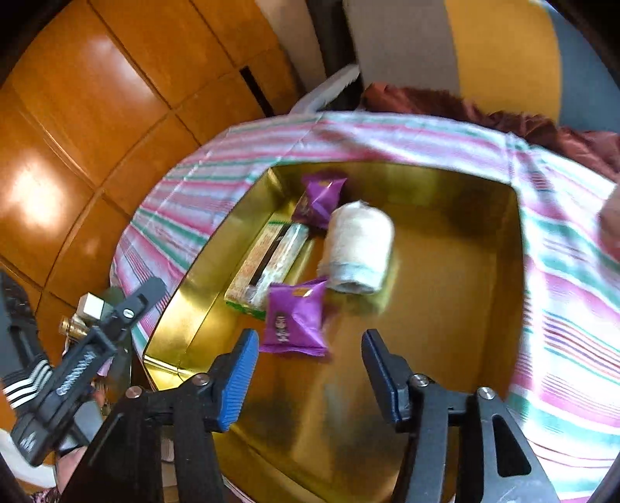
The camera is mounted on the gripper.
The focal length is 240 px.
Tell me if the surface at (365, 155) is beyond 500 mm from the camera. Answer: no
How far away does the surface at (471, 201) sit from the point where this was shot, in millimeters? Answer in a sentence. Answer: The camera sees the surface at (471, 201) at a depth of 169 mm.
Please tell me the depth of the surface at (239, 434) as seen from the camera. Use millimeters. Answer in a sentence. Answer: The surface at (239, 434) has a depth from the camera of 165 mm.
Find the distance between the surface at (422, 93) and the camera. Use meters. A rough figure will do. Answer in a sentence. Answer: The camera is separated from the surface at (422, 93) by 0.35 m.
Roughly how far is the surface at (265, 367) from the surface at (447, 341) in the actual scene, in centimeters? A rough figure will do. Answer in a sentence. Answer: The distance from the surface at (265, 367) to the surface at (447, 341) is 15 cm.
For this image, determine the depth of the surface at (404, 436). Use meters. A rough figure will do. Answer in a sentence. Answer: Measured from the camera, the surface at (404, 436) is 0.13 m away.
